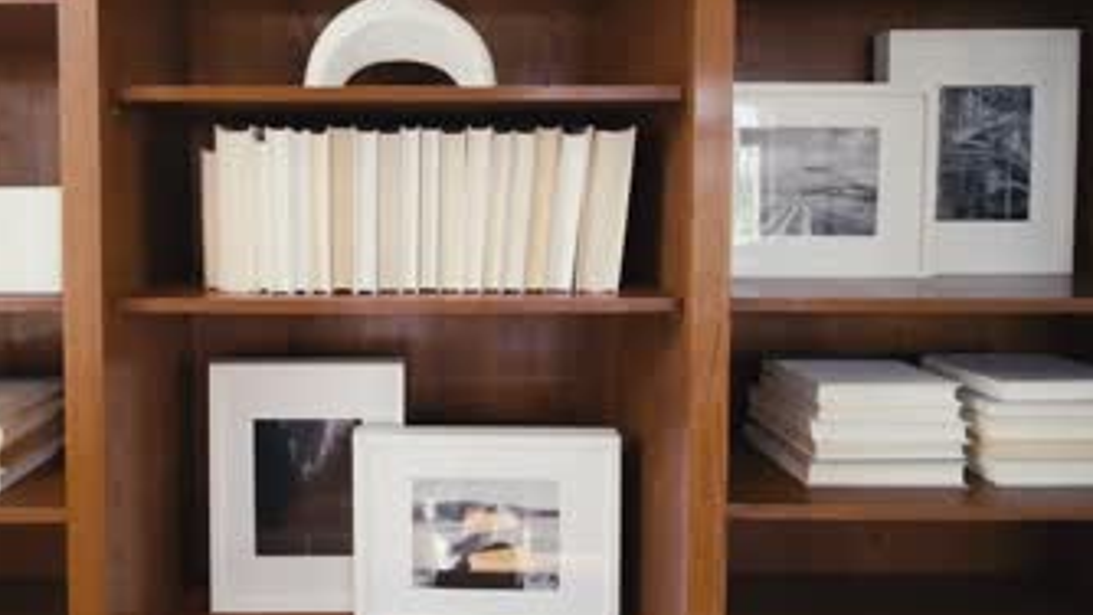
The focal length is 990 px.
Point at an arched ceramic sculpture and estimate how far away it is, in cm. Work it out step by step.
Pixel: (400, 37)
Endpoints: (319, 37), (482, 40)
Apparent size = √((482 − 319)² + (40 − 37)²) = 163 px
Actual size ≈ 21.0 cm
Distance = focal length × actual size / apparent size = 990 × 21.0 / 163 = 127.5 cm
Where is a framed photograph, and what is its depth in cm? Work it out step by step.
Pixel: (289, 479)
Endpoints: (260, 610), (312, 361)
Apparent size = √((312 − 260)² + (610 − 361)²) = 254 px
Actual size ≈ 35.4 cm
Distance = focal length × actual size / apparent size = 990 × 35.4 / 254 = 138.0 cm
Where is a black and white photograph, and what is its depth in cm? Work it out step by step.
Pixel: (485, 534)
Endpoints: (417, 528), (557, 541)
Apparent size = √((557 − 417)² + (541 − 528)²) = 141 px
Actual size ≈ 18.9 cm
Distance = focal length × actual size / apparent size = 990 × 18.9 / 141 = 132.7 cm
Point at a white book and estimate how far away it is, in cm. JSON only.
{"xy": [1035, 377], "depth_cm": 129.0}
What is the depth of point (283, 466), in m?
1.398
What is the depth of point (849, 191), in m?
1.353
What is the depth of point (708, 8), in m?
1.116
